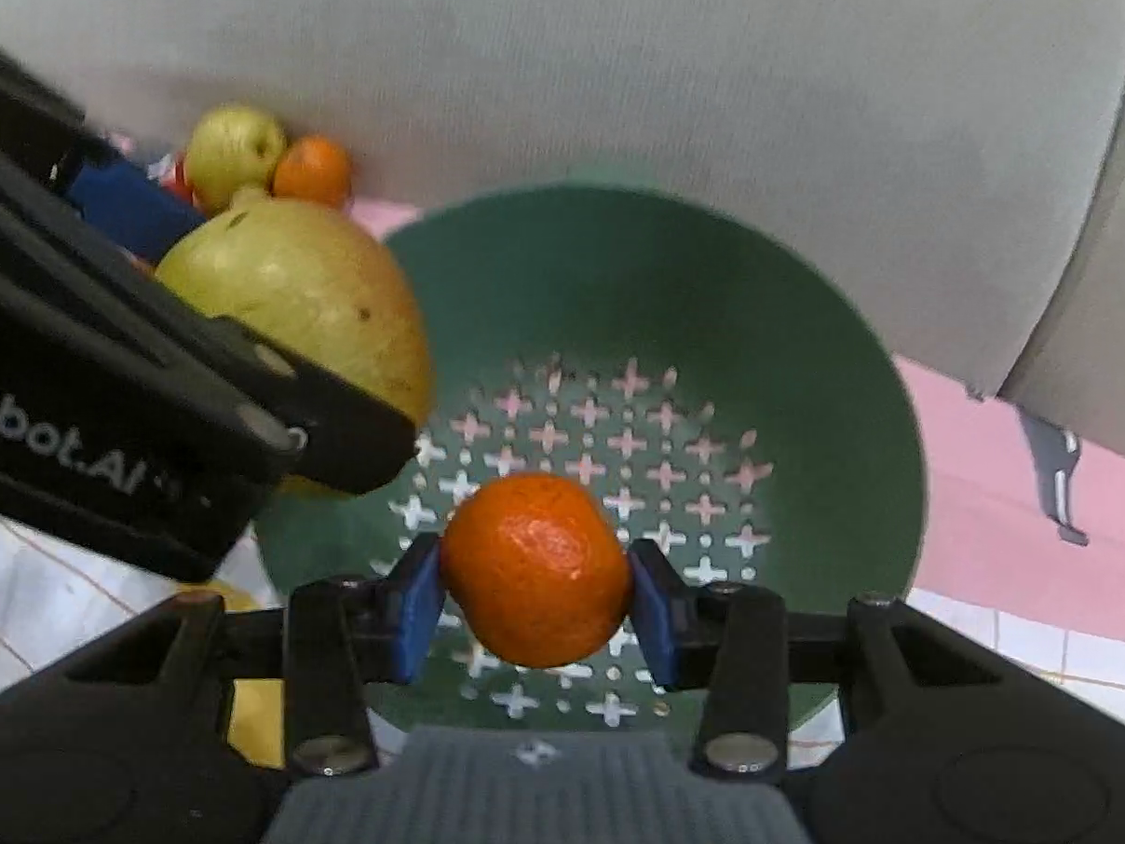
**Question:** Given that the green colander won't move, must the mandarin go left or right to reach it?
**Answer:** right

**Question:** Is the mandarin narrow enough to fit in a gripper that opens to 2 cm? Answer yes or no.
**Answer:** no

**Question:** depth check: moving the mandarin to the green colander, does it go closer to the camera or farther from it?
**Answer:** farther

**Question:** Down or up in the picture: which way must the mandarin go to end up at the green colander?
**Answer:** up

